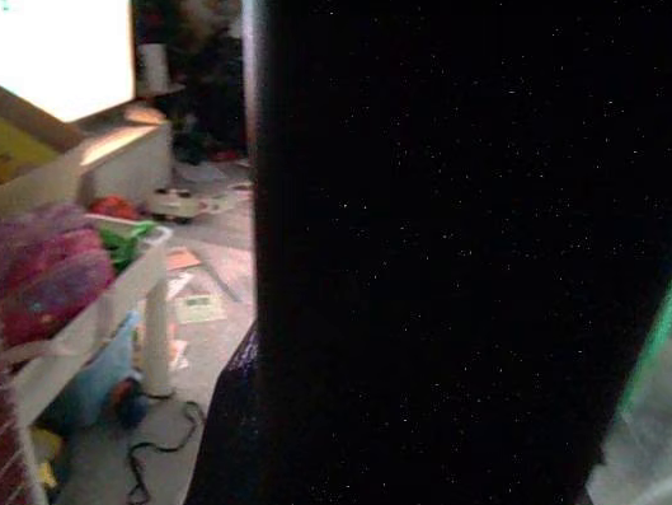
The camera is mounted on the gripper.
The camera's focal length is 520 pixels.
Can you tell if point x=38, y=313 is closer to the camera than the dark handle at x=450, y=241?
A) No
B) Yes
A)

Can you tell if point x=60, y=311 is closer to the camera than point x=313, y=298?
A) No
B) Yes
A)

Can you tell if point x=323, y=158 is closer to the camera than point x=142, y=382?
A) Yes
B) No
A)

Can you tell if point x=89, y=291 is closer to the camera than point x=358, y=269?
A) No
B) Yes
A)

